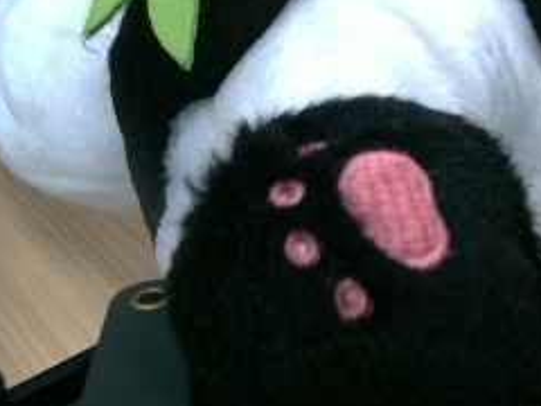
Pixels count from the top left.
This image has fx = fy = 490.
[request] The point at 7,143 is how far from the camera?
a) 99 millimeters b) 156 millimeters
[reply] b)
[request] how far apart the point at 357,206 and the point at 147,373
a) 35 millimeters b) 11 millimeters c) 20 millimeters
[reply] a)
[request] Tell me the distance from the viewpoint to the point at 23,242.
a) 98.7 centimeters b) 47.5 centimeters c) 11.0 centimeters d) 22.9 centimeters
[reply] d)
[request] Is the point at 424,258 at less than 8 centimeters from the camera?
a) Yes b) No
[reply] a)
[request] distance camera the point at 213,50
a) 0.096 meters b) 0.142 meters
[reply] a)
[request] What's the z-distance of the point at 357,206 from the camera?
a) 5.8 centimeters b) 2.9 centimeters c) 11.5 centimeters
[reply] a)
